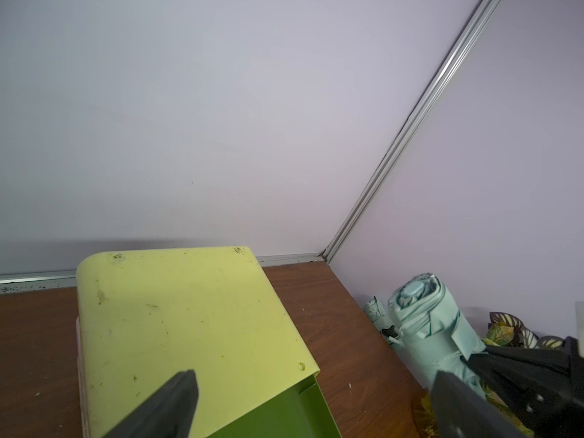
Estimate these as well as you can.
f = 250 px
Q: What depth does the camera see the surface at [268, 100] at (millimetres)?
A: 469
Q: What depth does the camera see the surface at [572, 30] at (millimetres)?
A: 490
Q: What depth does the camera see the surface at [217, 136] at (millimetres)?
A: 463
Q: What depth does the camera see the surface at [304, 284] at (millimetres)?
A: 726
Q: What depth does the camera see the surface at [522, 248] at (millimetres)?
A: 514
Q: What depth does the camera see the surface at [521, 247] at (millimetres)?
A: 515
